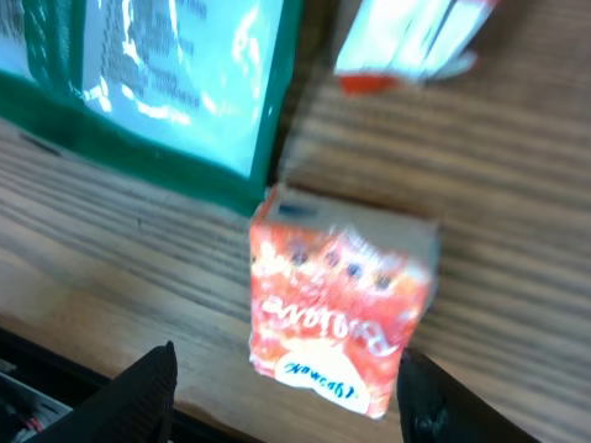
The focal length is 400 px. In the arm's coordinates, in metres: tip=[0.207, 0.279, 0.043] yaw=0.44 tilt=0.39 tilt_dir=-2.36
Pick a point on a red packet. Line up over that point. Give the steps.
Red packet: at (343, 256)
Going straight down, the gripper lands at: (322, 288)
Gap right in the picture ≈ 0.005 m
Gap up in the picture ≈ 0.013 m
Picture right, in the arm's axes = (cos(yaw), sin(yaw)) = (cos(0.44), sin(0.44)) = (0.905, 0.426)
Picture up, in the arm's axes = (-sin(yaw), cos(yaw)) = (-0.426, 0.905)
Move = gap right · picture right + gap up · picture up = 0.005 · (0.905, 0.426) + 0.013 · (-0.426, 0.905) = (-0.001, 0.014) m
New position = tip + move = (0.207, 0.279) + (-0.001, 0.014) = (0.206, 0.293) m
Length of the move = √((-0.001)² + 0.014²) = 0.014 m
Lined up to begin with (within 0.02 m)? 0.014 < 0.02, so yes
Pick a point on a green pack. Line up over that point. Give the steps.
Green pack: at (143, 80)
Going straight down, the gripper lands at: (322, 288)
Gap right in the picture ≈ -0.061 m
Gap up in the picture ≈ 0.053 m
Picture right, in the arm's axes = (cos(yaw), sin(yaw)) = (cos(0.44), sin(0.44)) = (0.905, 0.426)
Picture up, in the arm's axes = (-sin(yaw), cos(yaw)) = (-0.426, 0.905)
Move = gap right · picture right + gap up · picture up = -0.061 · (0.905, 0.426) + 0.053 · (-0.426, 0.905) = (-0.078, 0.022) m
New position = tip + move = (0.207, 0.279) + (-0.078, 0.022) = (0.129, 0.301) m
Length of the move = √((-0.078)² + 0.022²) = 0.081 m
Lined up to begin with (within 0.02 m)? 0.081 ≥ 0.02, so no
